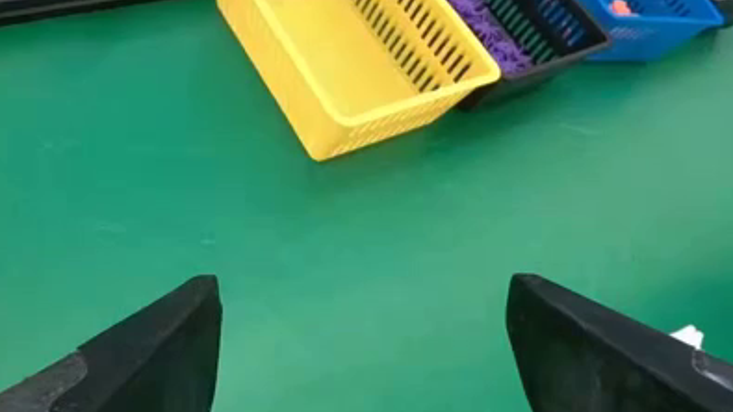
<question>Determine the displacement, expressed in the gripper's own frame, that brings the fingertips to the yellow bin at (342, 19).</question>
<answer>right by 10 millimetres, then up by 33 millimetres, then forward by 300 millimetres</answer>
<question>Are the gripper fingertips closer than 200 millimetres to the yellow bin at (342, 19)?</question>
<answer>no</answer>
